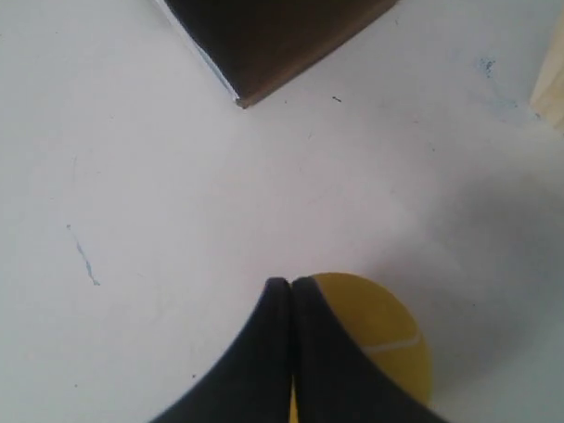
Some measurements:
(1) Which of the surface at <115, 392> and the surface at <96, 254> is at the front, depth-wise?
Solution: surface at <115, 392>
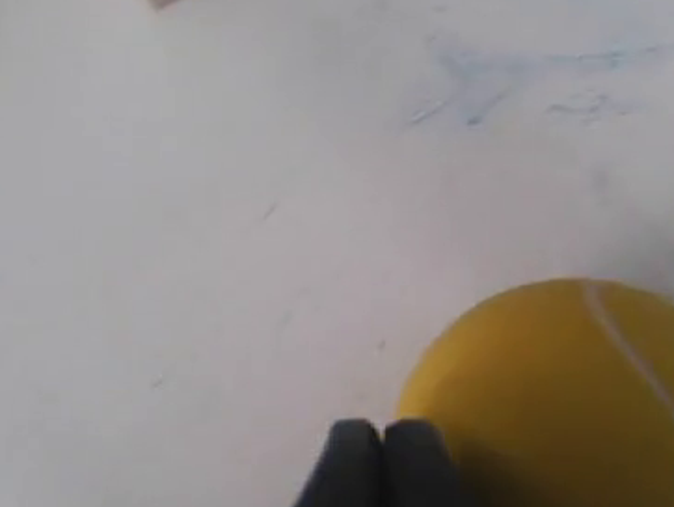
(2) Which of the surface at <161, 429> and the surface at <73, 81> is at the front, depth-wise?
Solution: surface at <161, 429>
